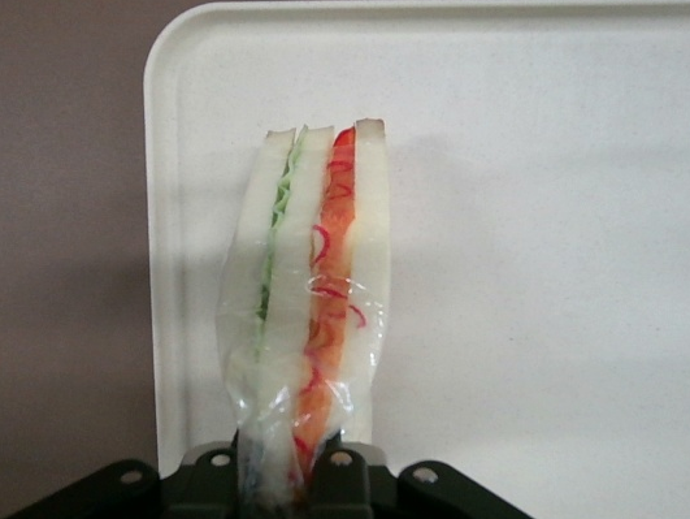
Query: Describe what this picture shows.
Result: A black gripper holds a sandwich in clear wrapping over a white tray with rounded corners on a brownish surface.
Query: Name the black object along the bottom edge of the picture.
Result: It is a robotic or hand-held gripper.
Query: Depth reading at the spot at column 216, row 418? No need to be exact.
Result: Around 239 millimeters
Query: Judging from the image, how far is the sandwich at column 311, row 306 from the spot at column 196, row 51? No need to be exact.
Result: Around 142 millimeters
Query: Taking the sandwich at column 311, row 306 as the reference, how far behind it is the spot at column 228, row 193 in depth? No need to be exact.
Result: Around 86 millimeters
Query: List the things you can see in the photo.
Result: A wrapped sandwich, a white tray, a black gripper and a brownish surface.
